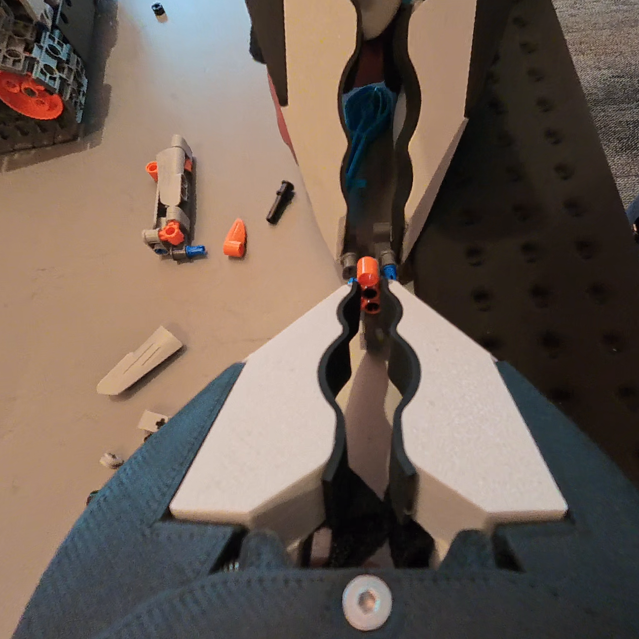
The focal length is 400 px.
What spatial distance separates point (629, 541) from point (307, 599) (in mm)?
48

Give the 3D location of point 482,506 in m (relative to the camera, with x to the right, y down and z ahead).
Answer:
(0.027, 0.030, 0.060)

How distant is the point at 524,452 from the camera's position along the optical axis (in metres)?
0.068

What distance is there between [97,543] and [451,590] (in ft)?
0.170

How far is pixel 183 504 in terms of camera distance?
68 mm

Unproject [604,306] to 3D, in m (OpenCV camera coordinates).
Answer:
(0.117, -0.005, 0.147)

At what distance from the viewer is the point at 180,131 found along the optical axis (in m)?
0.256

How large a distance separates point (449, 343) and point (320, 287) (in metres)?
0.107

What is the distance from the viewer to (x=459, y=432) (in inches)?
2.88

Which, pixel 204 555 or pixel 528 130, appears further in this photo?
pixel 528 130

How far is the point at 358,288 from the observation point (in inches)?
5.14

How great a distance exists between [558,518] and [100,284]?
226mm

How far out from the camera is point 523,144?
18.3 cm

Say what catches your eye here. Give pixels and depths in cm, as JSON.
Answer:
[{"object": "table", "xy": [25, 314], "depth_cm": 22.3}]

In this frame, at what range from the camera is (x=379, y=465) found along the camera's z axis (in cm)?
16.1

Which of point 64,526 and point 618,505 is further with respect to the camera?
point 64,526

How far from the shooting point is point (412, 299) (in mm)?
117
